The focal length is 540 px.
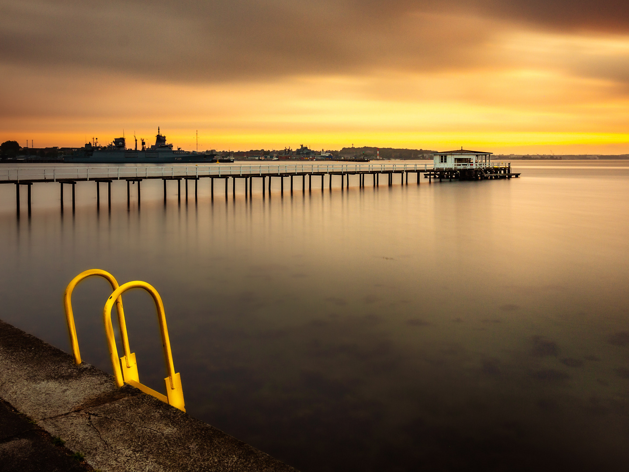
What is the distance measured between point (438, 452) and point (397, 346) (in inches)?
139

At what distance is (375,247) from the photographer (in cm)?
2156

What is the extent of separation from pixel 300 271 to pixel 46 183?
69.8 meters

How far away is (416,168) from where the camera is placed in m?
74.7

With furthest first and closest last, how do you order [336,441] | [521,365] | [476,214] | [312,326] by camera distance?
[476,214], [312,326], [521,365], [336,441]

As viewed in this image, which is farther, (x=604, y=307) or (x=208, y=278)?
(x=208, y=278)

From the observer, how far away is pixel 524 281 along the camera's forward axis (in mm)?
15678

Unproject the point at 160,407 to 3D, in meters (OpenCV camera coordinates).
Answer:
(-1.42, 1.57, 4.95)

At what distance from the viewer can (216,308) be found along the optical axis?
12.6 m

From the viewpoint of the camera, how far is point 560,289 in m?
14.6

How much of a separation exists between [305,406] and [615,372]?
16.7 ft

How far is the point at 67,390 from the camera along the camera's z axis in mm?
5208

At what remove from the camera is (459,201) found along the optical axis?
43.4 metres

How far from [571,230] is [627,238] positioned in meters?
3.24

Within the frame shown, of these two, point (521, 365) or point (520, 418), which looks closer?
point (520, 418)

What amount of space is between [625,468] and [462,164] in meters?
70.0

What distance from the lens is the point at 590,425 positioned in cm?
713

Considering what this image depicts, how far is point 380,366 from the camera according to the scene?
29.6 ft

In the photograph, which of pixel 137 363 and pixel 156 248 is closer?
pixel 137 363

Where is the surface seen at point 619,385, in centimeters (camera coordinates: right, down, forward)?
(462, 227, 833)

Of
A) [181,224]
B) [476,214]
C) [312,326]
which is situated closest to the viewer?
[312,326]

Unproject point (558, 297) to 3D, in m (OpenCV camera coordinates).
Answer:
(6.11, 1.55, 13.69)

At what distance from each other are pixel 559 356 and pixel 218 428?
6022 millimetres
